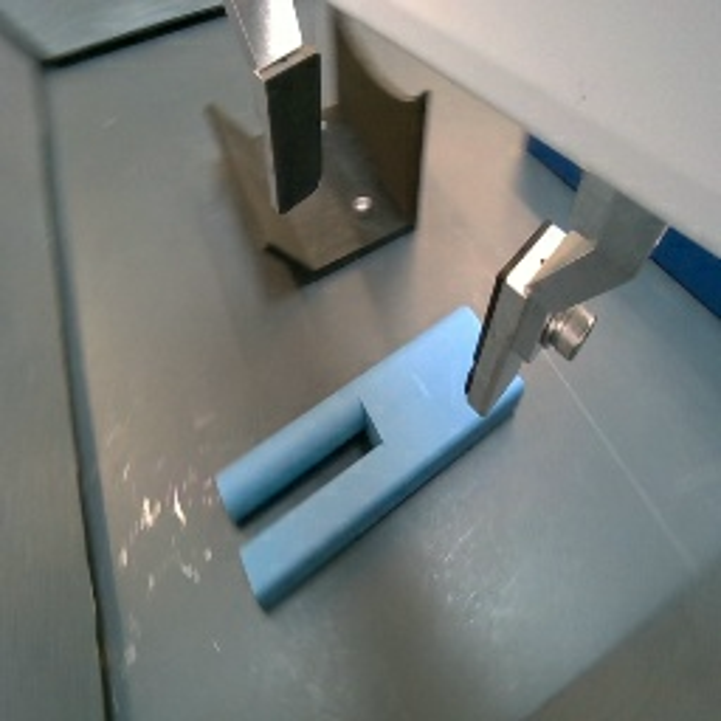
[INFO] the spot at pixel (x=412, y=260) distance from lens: 11.5 inches
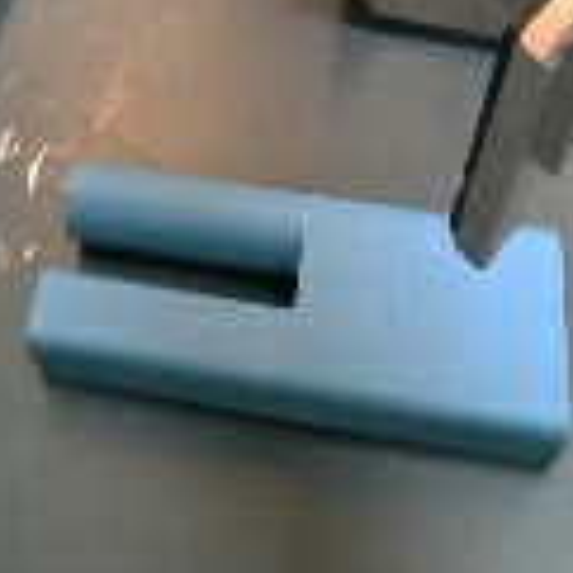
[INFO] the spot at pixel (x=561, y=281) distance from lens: 8.5 inches
